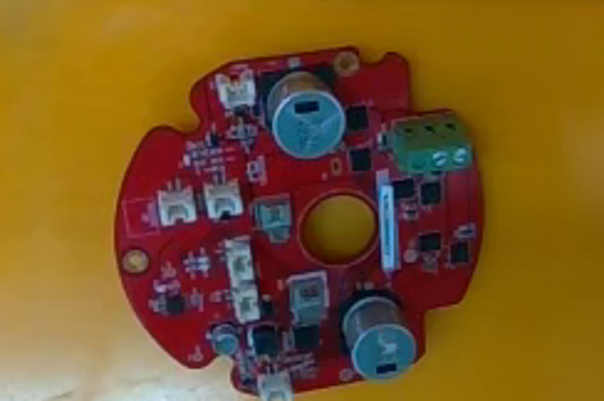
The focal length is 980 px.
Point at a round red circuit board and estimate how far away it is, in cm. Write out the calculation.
Position in the image: (219, 233)
Opposite edges: (119, 271), (475, 174)
Size in pixels = sqrt((475 - 119)^2 + (271 - 174)^2) = 369 px
True size ≈ 9.0 cm
Depth = focal length * true size / size in pixels = 980 * 9.0 / 369 = 23.9 cm
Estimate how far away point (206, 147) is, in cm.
22.8
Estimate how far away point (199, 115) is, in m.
0.226
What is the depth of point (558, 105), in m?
0.241
